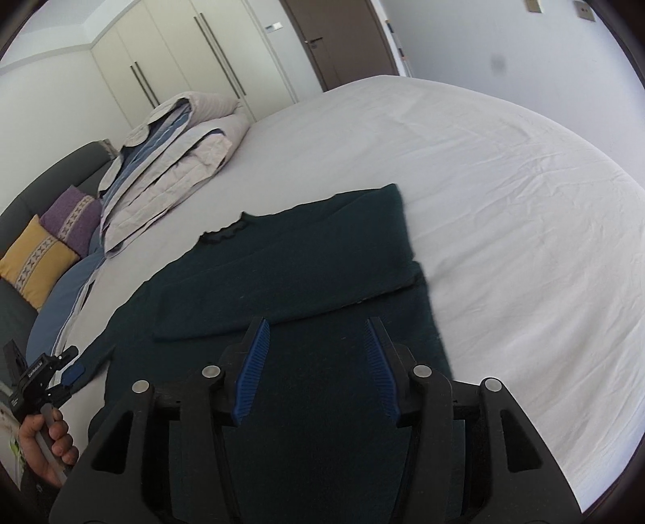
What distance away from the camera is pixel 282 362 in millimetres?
196

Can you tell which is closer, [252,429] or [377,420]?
[377,420]

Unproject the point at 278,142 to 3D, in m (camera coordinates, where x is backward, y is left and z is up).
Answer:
(-0.694, 0.112, 0.354)

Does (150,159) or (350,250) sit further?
(150,159)

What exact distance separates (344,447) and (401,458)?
40mm

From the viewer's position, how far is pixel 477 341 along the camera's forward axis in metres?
0.150

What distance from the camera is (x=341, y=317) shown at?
204 millimetres

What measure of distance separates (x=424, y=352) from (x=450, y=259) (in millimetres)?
98

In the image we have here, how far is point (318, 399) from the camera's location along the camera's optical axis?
0.538 feet

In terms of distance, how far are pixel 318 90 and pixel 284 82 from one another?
0.625 meters

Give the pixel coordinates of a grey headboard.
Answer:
(52, 177)

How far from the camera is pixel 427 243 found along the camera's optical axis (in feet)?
0.766

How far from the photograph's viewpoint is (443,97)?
0.487 m

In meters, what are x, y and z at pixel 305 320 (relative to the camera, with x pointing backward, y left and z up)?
(-0.217, 0.008, -0.054)

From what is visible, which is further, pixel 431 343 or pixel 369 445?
pixel 431 343

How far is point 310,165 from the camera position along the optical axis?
474 mm

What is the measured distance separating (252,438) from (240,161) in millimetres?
746

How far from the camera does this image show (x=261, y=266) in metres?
0.295
